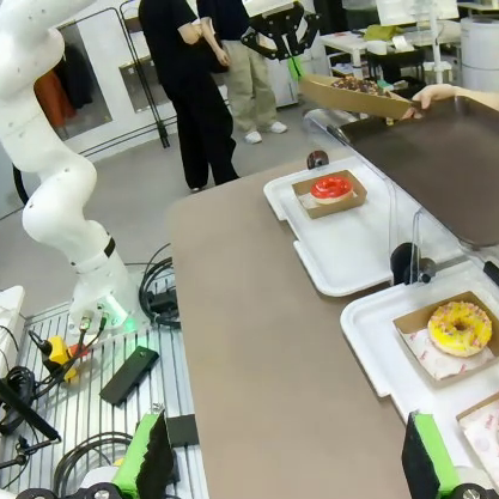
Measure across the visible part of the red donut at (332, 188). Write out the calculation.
Physical span: about 9.2 cm
Edges: (311, 189), (352, 189)
Apparent span = 352 - 311 = 41 px
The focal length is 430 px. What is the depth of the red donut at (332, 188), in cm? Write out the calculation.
Depth = focal length * physical span / apparent span = 430 * 9.2 / 41 = 96.5 cm
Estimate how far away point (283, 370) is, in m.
0.650
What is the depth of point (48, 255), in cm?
291.8
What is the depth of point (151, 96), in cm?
388.4
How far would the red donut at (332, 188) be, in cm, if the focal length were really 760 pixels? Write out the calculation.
Depth = focal length * physical span / apparent span = 760 * 9.2 / 41 = 170.5 cm
